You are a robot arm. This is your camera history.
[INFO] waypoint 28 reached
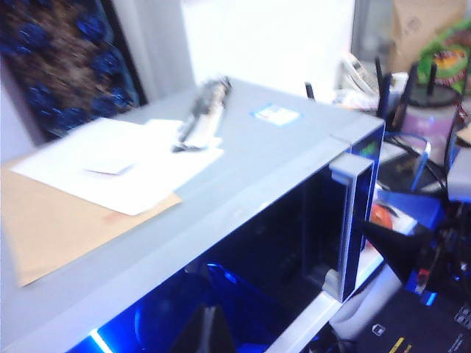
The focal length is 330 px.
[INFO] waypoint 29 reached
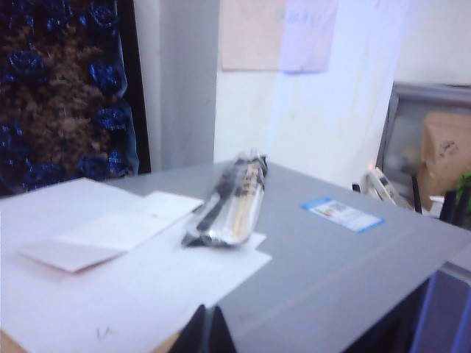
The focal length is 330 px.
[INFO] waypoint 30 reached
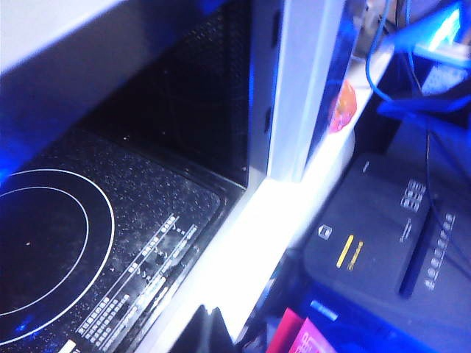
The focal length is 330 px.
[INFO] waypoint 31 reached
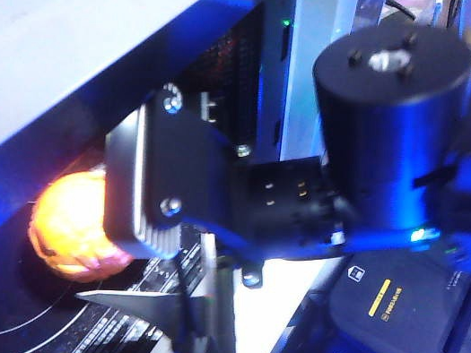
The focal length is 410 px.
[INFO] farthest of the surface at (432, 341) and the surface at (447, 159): the surface at (432, 341)
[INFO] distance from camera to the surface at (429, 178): 17 centimeters
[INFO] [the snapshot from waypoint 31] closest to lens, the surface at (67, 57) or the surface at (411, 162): the surface at (67, 57)
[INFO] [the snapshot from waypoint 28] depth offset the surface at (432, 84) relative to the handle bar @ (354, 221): 47 centimeters
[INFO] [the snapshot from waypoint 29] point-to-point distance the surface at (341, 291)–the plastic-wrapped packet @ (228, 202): 12 centimeters
